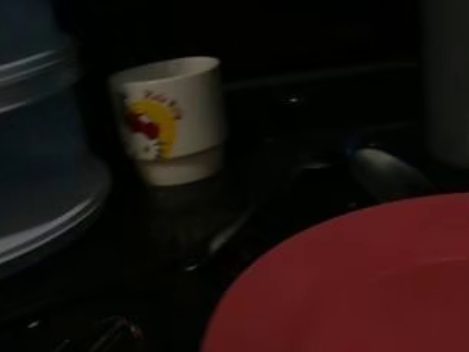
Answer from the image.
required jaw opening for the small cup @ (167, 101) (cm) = 8
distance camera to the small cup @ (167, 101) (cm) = 45
